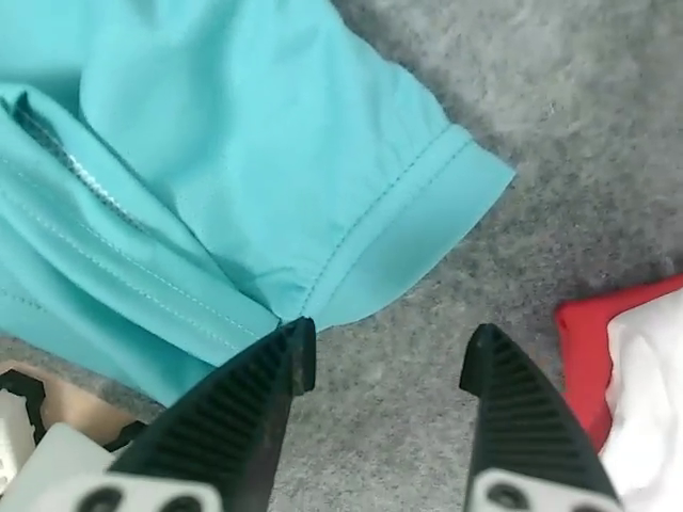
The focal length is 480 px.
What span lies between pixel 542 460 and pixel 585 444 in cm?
1.0

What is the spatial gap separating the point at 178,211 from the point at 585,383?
178 millimetres

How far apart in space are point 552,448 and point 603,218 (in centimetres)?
13.9

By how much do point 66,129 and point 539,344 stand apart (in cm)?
20.5

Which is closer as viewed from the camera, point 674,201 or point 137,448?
point 137,448

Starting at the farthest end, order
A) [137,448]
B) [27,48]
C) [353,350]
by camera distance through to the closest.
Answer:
[353,350], [27,48], [137,448]

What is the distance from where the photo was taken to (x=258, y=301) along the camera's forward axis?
196 mm

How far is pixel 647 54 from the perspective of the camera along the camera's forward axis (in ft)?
0.57

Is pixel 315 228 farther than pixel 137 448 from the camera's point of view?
Yes

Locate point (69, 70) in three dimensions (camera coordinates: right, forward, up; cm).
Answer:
(-8.8, 16.2, 6.0)

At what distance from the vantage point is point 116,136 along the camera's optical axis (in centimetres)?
16.8

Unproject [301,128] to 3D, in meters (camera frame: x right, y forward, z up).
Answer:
(-0.012, 0.172, 0.044)

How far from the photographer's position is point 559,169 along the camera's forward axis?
0.19 m

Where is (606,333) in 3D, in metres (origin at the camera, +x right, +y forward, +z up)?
(0.106, 0.191, -0.032)

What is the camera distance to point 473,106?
0.17 m

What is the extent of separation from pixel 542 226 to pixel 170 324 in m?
0.15

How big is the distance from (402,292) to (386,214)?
0.03 m

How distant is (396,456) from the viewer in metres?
0.23

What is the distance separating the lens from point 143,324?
0.19m

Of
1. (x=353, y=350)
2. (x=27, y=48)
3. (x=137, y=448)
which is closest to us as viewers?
(x=137, y=448)

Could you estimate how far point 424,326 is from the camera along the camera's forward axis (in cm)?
20.6

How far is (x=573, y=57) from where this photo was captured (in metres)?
0.17
